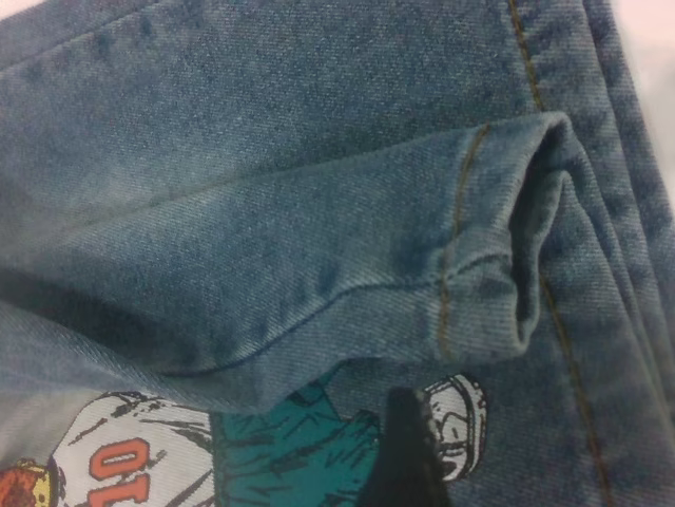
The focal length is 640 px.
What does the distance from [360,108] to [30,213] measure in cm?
10.8

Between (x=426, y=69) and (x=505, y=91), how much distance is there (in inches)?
0.82

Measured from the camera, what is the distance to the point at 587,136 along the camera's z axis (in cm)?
14.9

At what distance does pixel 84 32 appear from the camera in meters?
0.195

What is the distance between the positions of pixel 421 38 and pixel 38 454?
0.165m

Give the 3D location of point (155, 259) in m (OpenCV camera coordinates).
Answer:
(-0.048, 0.000, 0.176)

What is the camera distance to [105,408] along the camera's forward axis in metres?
0.195

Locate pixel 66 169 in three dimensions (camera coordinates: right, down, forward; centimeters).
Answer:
(-8.0, -2.7, 19.5)

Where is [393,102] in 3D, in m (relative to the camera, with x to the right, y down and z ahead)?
(0.016, -0.040, 0.165)

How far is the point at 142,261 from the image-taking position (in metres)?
0.177

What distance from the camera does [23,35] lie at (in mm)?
201

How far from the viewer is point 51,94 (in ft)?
0.643

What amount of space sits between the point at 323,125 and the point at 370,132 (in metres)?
0.013

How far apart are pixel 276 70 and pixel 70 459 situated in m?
0.130

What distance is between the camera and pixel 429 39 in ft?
0.537

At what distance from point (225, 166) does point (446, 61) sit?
65 millimetres

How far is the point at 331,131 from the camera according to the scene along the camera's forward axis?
16.9 cm

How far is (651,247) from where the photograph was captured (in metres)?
0.146
